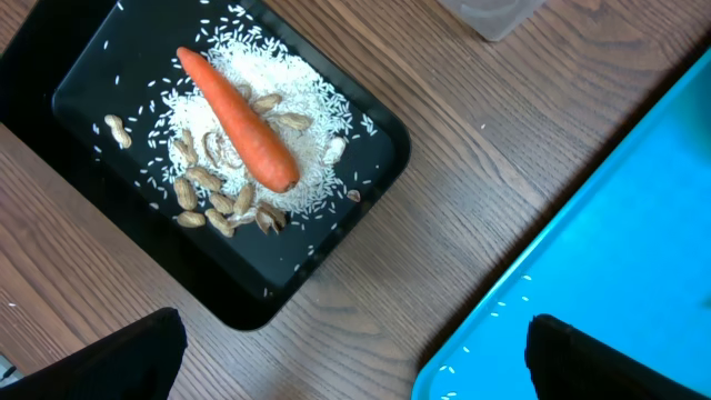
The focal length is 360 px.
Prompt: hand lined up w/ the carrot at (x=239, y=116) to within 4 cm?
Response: no

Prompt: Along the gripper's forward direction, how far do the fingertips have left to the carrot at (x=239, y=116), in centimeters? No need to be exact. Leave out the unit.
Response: 17

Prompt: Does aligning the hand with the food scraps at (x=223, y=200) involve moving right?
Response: no

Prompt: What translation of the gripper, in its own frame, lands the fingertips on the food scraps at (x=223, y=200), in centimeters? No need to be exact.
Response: left by 10 / down by 5 / forward by 18

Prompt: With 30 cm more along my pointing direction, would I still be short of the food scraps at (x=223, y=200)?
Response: no

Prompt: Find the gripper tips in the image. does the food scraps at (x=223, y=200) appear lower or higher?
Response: higher

